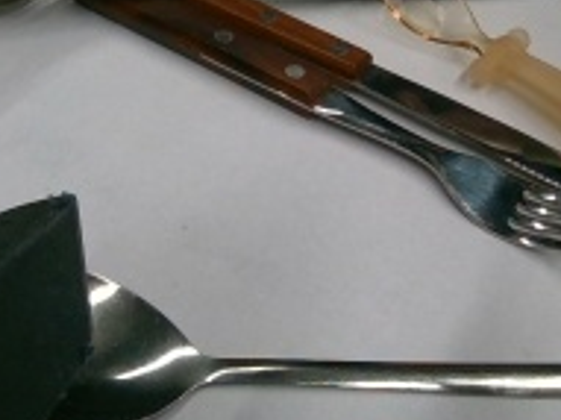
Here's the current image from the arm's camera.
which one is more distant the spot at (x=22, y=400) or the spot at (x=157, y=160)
The spot at (x=157, y=160).
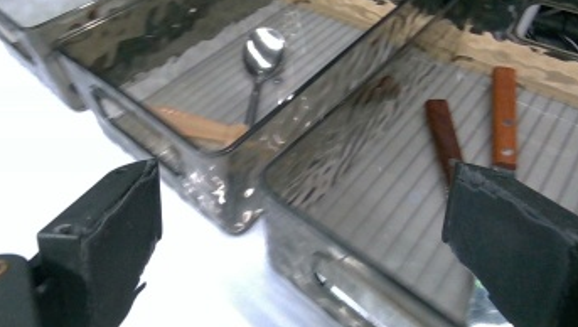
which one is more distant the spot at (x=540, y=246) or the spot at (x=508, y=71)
The spot at (x=508, y=71).
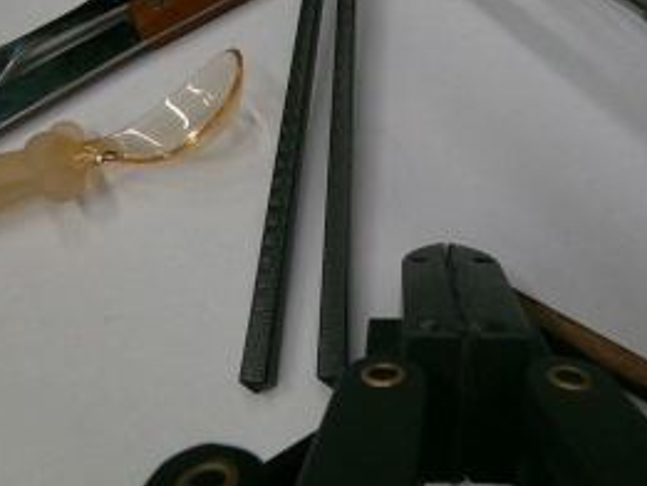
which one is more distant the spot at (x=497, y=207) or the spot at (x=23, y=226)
The spot at (x=23, y=226).
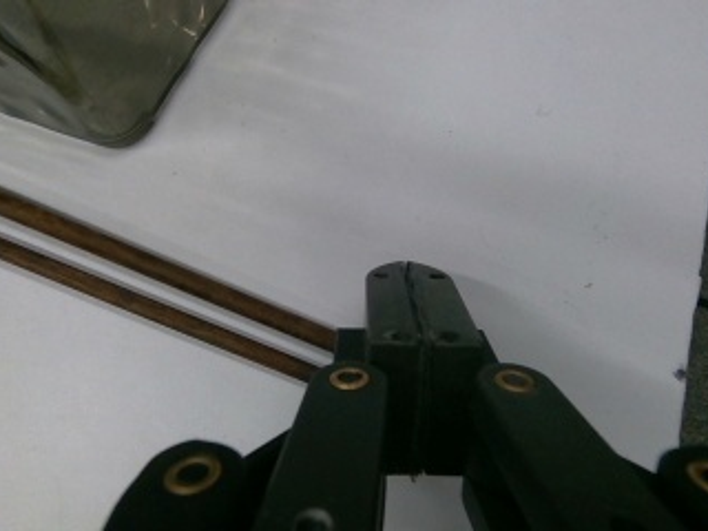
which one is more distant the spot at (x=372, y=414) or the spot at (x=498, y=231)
The spot at (x=498, y=231).
